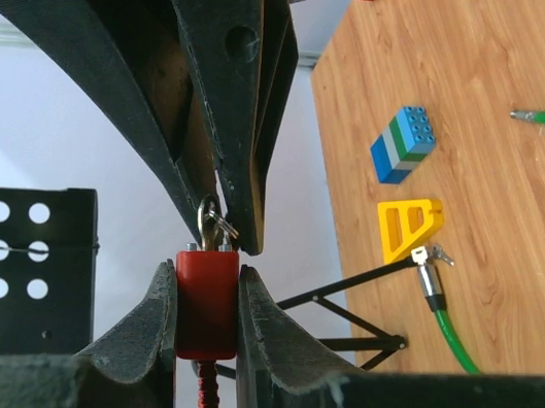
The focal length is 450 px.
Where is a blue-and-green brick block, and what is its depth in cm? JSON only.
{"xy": [404, 143], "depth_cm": 59.1}
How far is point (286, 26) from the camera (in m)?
0.14
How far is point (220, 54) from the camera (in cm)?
10.7
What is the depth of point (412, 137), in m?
0.57
